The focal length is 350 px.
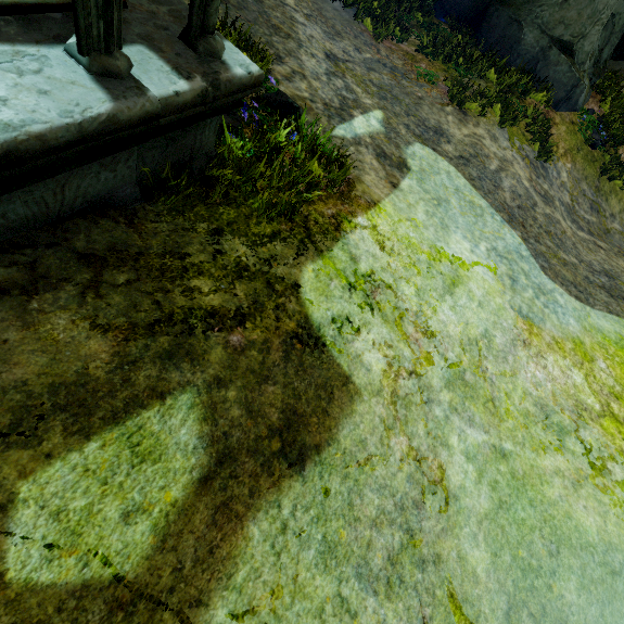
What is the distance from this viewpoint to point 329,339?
9.04ft

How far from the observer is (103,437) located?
169 centimetres

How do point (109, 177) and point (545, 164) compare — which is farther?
point (545, 164)

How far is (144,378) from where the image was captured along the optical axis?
6.18 ft

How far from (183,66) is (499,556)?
152 inches

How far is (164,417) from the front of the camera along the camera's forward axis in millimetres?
1869

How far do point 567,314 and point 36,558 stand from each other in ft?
19.8

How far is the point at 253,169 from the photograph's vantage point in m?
3.20

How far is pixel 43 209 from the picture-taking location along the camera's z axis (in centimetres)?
189

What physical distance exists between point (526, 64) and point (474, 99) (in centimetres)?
301

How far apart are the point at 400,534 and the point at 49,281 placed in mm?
2582

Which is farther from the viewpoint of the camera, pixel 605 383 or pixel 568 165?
pixel 568 165

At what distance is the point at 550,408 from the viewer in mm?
3627

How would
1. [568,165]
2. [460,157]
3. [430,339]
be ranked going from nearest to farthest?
[430,339] → [460,157] → [568,165]

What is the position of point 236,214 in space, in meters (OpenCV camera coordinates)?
(-0.62, -0.80, 2.84)

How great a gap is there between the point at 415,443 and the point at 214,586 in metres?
1.63

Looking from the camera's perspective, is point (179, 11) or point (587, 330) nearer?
point (179, 11)

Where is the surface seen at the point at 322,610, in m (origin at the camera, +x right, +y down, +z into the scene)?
(0.06, 1.60, 1.90)

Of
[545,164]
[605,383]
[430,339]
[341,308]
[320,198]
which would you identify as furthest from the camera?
[545,164]

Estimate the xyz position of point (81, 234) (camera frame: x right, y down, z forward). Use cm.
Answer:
(-135, -45, 205)

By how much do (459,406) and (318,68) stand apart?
5456 mm

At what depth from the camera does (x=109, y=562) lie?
1.56 metres

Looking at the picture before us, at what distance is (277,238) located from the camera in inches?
117
